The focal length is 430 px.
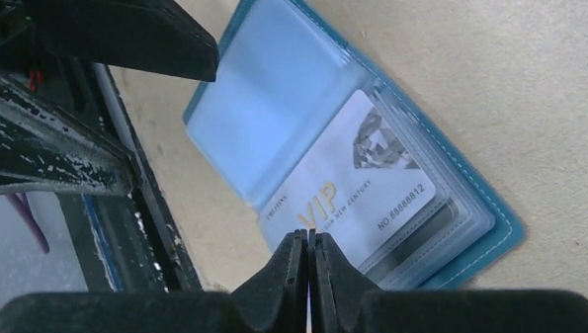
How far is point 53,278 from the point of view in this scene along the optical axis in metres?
0.434

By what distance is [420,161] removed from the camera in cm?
15.0

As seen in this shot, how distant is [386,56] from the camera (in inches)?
6.90

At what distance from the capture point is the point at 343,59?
0.175m

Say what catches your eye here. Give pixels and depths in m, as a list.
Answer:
- silver credit card (354, 182): 0.171 m

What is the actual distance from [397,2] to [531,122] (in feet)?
0.230

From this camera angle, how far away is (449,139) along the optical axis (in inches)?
6.33

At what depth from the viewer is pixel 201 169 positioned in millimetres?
269

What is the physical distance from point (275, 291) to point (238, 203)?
16.4 centimetres

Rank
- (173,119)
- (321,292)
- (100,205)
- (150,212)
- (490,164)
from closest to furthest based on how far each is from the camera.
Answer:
(321,292) < (490,164) < (173,119) < (150,212) < (100,205)

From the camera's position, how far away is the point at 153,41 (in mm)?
154

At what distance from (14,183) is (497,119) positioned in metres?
0.154

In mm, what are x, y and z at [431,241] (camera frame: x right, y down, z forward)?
(49, 26, 151)

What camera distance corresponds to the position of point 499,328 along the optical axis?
0.031 metres

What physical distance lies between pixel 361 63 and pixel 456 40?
0.123 ft

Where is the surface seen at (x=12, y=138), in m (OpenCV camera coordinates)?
(-0.074, -0.007, 0.115)

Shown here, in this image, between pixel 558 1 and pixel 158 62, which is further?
pixel 158 62
